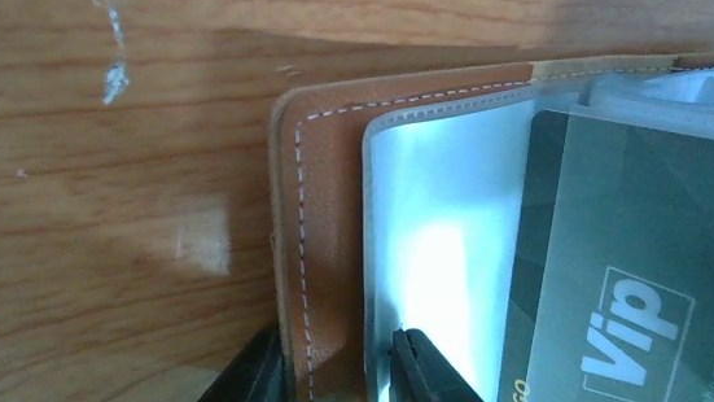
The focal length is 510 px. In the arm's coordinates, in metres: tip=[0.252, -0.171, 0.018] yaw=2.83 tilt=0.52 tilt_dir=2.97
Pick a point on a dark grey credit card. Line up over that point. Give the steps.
Dark grey credit card: pixel (625, 378)
Spot straight below the gripper: (338, 361)
Error right in the picture ≈ 0.048 m
Error up in the picture ≈ -0.006 m
Picture right, in the arm's axes = (cos(yaw), sin(yaw)) = (cos(2.83), sin(2.83)) = (-0.952, 0.307)
Picture up, in the arm's axes = (-sin(yaw), cos(yaw)) = (-0.307, -0.952)
Move = error right × picture right + error up × picture up = 0.048 × (-0.952, 0.307) + (-0.006) × (-0.307, -0.952) = (-0.044, 0.020) m
Target = tip + move = (0.252, -0.171) + (-0.044, 0.020) = (0.208, -0.151) m
Distance to move = √((-0.044)² + 0.020²) = 0.048 m
Lined up to begin with (within 0.02 m)? 0.048 ≥ 0.02, so no
